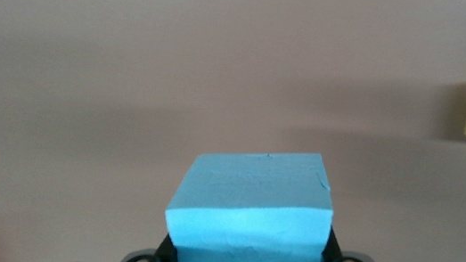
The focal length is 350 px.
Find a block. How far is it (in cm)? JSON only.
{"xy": [250, 215], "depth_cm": 12.0}
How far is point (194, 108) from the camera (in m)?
0.371
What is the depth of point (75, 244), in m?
0.421
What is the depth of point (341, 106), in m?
0.368
